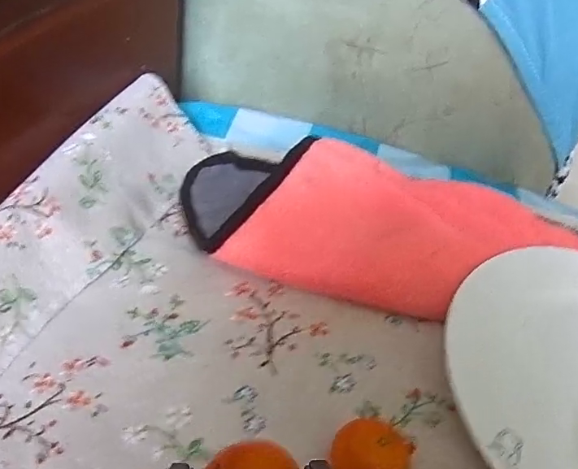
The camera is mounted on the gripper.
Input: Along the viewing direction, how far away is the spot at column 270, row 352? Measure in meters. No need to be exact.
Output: 0.29 m.
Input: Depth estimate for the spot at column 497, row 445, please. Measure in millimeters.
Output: 241 mm.
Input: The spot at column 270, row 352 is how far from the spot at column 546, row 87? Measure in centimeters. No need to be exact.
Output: 28 cm.
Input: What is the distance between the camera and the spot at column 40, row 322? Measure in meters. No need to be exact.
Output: 0.29 m.
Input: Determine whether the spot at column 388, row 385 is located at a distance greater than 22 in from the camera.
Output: No.
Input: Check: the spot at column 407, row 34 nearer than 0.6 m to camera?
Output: Yes.
